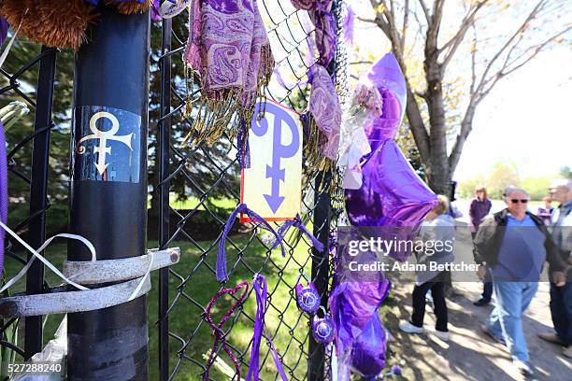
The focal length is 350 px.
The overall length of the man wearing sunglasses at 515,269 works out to 160.4 cm.
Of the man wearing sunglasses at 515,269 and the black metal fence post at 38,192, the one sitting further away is the man wearing sunglasses.
